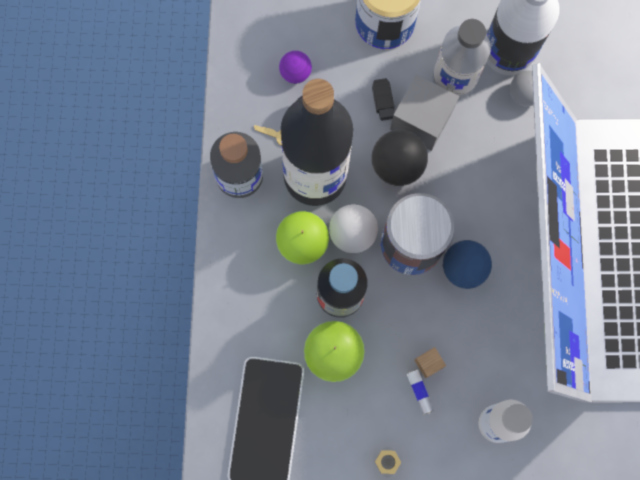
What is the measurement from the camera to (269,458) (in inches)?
51.11

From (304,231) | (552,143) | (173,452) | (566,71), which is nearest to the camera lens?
(552,143)

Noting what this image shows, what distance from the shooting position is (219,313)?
1339 millimetres

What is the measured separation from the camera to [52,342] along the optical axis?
199.8 centimetres

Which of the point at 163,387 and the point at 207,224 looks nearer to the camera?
the point at 207,224

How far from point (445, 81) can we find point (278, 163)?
0.726ft

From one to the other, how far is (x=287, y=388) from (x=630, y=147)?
501 mm

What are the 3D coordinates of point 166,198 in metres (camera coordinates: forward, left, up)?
(2.053, 0.275, 0.074)

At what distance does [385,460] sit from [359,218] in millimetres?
278

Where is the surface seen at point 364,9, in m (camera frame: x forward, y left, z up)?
(1.321, -0.051, 0.266)

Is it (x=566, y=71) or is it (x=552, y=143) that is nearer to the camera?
(x=552, y=143)

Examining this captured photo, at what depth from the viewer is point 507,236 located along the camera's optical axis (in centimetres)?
136.2

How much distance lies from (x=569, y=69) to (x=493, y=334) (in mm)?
343

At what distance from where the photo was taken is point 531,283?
1351mm

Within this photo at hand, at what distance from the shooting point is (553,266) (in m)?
1.168

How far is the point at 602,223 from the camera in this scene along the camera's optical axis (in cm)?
135.4

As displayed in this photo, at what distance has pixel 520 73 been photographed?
4.491 ft
